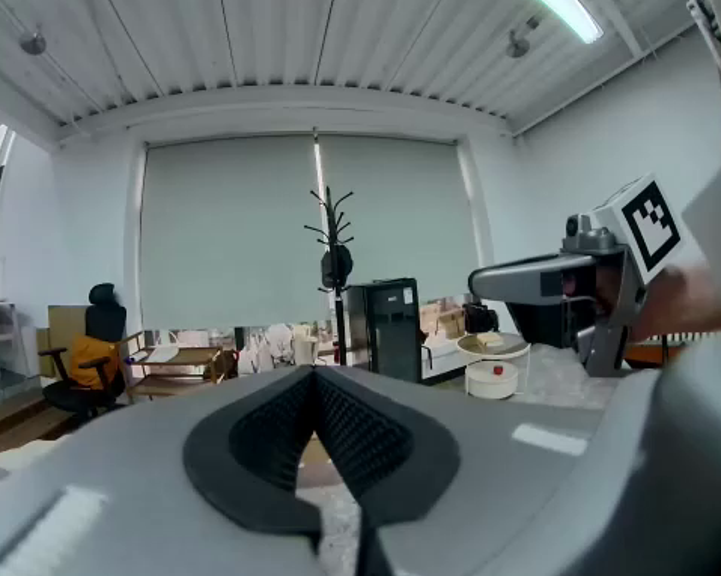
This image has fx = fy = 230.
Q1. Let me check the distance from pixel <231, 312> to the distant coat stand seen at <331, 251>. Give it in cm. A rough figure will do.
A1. approx. 108 cm

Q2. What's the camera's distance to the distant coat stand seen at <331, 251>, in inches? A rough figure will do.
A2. approx. 60 in

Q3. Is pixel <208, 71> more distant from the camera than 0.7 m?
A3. yes

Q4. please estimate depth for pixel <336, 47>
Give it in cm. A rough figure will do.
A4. approx. 128 cm

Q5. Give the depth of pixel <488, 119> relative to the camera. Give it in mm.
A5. approx. 2396 mm

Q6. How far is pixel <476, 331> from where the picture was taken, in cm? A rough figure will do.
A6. approx. 233 cm

